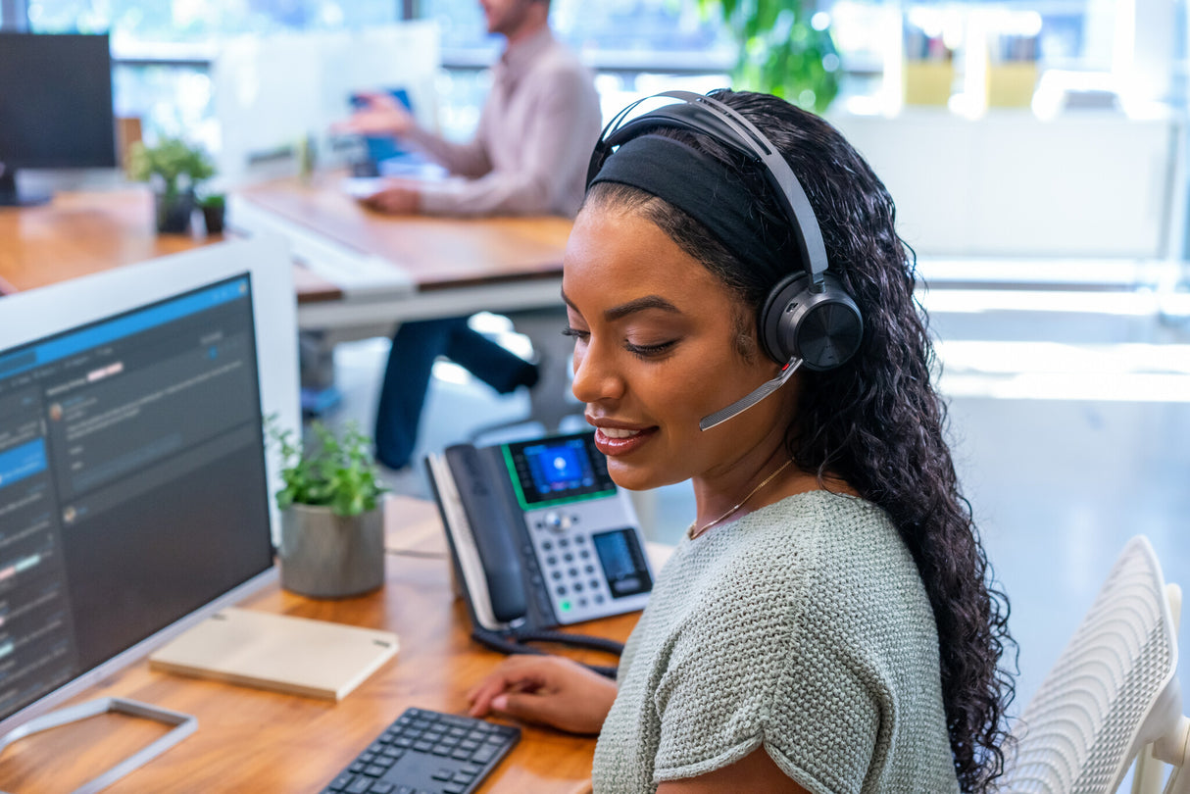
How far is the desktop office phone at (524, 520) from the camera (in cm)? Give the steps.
Opposite edges: (517, 441), (570, 624)
Physical size parallel to the image plane ≈ 22.0 cm
Size in pixels = sqrt((570 - 517)^2 + (624 - 441)^2) = 191 px
Focal length ≈ 1210 px
Distance from the camera = focal length * physical size / size in pixels = 1210 * 22.0 / 191 = 139.4 cm
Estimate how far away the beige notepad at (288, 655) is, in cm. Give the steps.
Opposite edges: (149, 661), (399, 643)
Physical size parallel to the image plane ≈ 26.3 cm
Size in pixels = sqrt((399 - 149)^2 + (661 - 643)^2) = 251 px
Distance from the camera = focal length * physical size / size in pixels = 1210 * 26.3 / 251 = 126.8 cm
